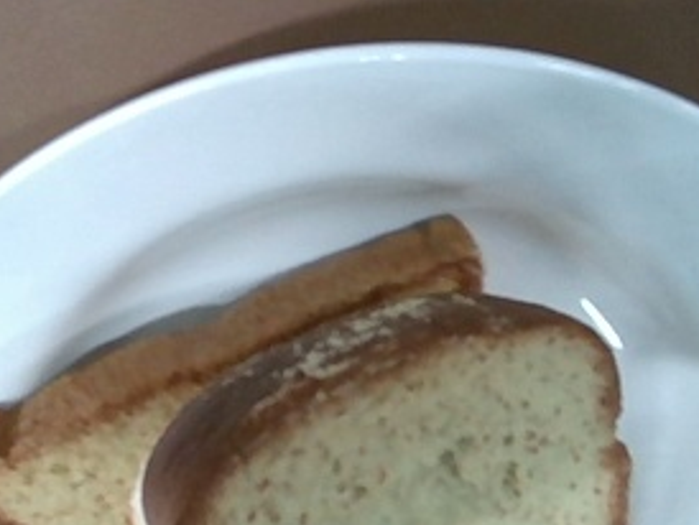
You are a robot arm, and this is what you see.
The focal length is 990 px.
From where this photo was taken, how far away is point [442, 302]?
The camera is 6.9 inches from point [442, 302].

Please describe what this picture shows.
The picture shows a close view of two overlapping slices of bread or cake with browned crusts, resting on a glossy white plate on a brown surface.

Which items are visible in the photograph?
Two slices of bread or cake, a plate and a brown surface are visible.

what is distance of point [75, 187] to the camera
Point [75, 187] sits about 7.0 inches away.

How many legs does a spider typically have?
A spider typically has eight legs.

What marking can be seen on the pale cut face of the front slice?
It is speckled with small brown spots.

